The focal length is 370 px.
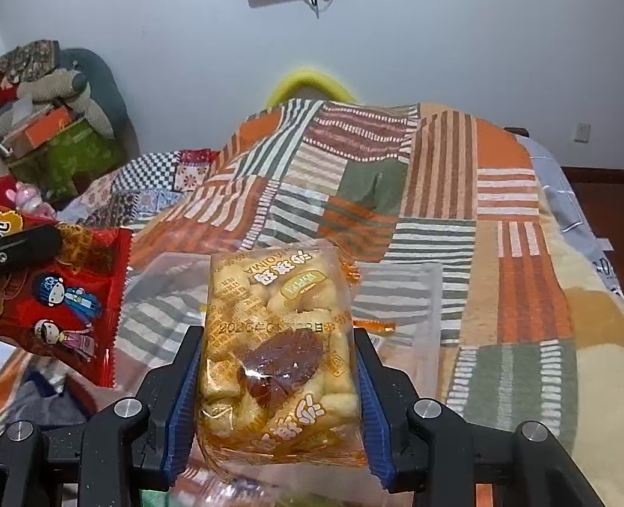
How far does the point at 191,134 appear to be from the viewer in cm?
165.3

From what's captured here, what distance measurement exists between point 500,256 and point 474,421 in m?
0.262

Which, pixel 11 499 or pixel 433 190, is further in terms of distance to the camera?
pixel 433 190

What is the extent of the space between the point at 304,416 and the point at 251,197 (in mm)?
493

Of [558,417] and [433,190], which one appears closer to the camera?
[558,417]

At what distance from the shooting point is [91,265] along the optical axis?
18.1 cm

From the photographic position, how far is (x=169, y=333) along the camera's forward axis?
0.348 metres

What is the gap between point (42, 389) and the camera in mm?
189

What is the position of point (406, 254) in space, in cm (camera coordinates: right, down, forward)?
(13.0, 0.1, 50.3)

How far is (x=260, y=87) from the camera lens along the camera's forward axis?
58.04 inches

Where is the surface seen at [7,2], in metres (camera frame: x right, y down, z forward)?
(-1.657, -1.430, 1.171)

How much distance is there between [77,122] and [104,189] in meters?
0.621

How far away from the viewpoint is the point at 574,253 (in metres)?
0.390

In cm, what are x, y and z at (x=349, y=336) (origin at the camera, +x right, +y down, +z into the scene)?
(1.1, 2.4, 10.8)

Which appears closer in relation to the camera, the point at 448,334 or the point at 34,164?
the point at 448,334

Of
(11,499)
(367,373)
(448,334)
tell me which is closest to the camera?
(11,499)

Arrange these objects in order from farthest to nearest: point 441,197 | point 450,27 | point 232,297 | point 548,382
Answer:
point 450,27, point 441,197, point 548,382, point 232,297

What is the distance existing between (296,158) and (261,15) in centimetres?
105.1

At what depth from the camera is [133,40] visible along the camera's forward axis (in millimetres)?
1360

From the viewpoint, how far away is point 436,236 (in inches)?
20.38

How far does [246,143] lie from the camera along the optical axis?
2.572ft

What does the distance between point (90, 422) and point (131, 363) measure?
0.950 ft

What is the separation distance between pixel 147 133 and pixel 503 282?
1.778 metres
